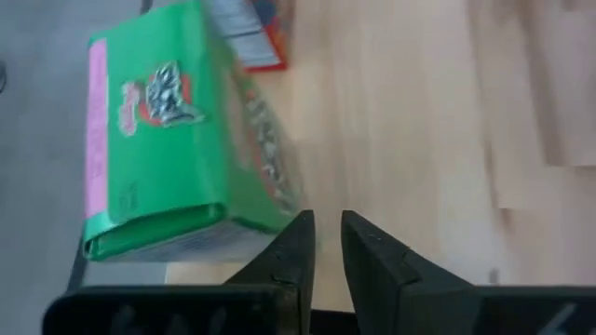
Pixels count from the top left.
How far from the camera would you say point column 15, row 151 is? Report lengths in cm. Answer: 167.0 centimeters
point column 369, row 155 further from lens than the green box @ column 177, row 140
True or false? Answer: True
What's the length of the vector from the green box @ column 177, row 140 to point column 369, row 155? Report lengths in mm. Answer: 136 millimeters
